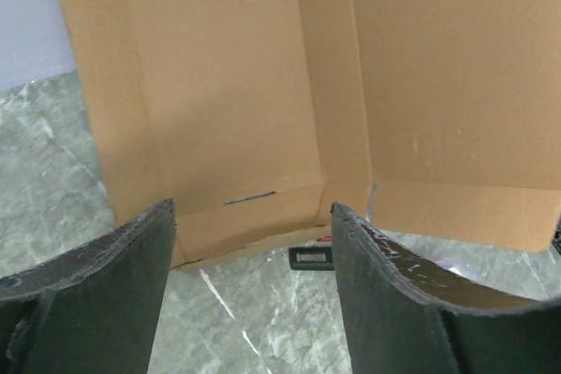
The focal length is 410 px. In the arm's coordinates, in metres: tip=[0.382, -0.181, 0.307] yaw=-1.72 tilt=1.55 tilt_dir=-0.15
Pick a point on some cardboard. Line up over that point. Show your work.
Cardboard: pixel (318, 66)
Spot straight below the gripper: (186, 368)
Error right in the picture ≈ 0.089 m
Error up in the picture ≈ 0.268 m
Picture right, in the arm's axes = (cos(yaw), sin(yaw)) = (cos(-1.72), sin(-1.72)) = (-0.149, -0.989)
Picture up, in the arm's axes = (-sin(yaw), cos(yaw)) = (0.989, -0.149)
Move = error right × picture right + error up × picture up = 0.089 × (-0.149, -0.989) + 0.268 × (0.989, -0.149) = (0.252, -0.128) m
Goal = tip + move = (0.382, -0.181) + (0.252, -0.128) = (0.634, -0.309) m
Length of the move = √(0.252² + (-0.128)²) = 0.283 m
Already lined up (within 0.02 m)? 0.283 ≥ 0.02, so no
